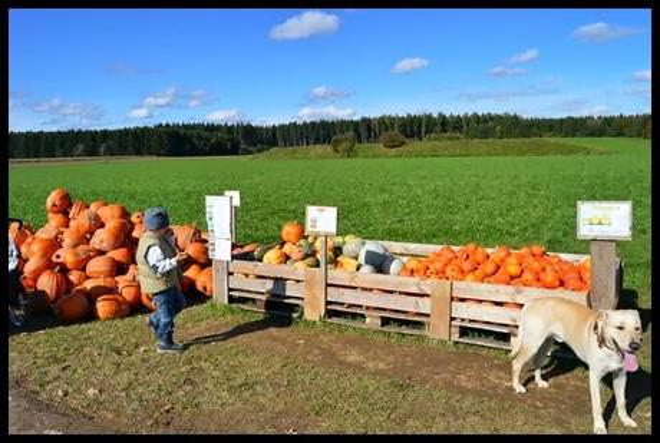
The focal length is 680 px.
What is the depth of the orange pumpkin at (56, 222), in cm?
1118.0
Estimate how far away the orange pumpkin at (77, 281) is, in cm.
918.8
